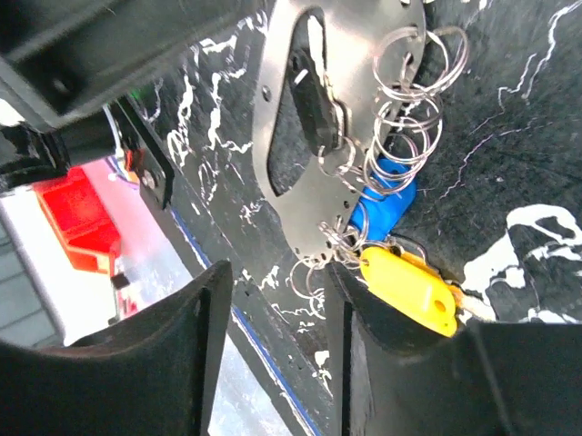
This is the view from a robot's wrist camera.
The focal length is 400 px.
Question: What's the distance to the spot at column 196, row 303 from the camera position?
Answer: 108 mm.

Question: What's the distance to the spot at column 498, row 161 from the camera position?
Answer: 125 mm.

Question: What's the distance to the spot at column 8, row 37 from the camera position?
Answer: 114 mm.

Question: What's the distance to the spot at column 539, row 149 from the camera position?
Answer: 114 mm.

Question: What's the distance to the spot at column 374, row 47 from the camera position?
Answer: 143 mm.

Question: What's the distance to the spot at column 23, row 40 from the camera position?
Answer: 116 mm.

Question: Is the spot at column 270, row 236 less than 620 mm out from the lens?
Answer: Yes.

